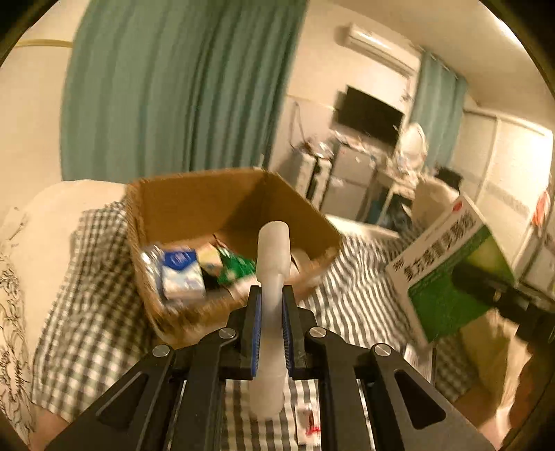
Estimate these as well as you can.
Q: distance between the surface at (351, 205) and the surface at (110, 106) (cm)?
Straight line: 204.0 cm.
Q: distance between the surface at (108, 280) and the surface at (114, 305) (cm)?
Straight line: 5.4 cm.
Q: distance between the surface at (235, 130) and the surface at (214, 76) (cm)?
Straight line: 64.3 cm.
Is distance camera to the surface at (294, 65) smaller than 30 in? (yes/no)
No.
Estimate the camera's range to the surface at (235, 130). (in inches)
It's about 76.8 in away.
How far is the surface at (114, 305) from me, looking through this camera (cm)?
Maybe 22.1 cm.
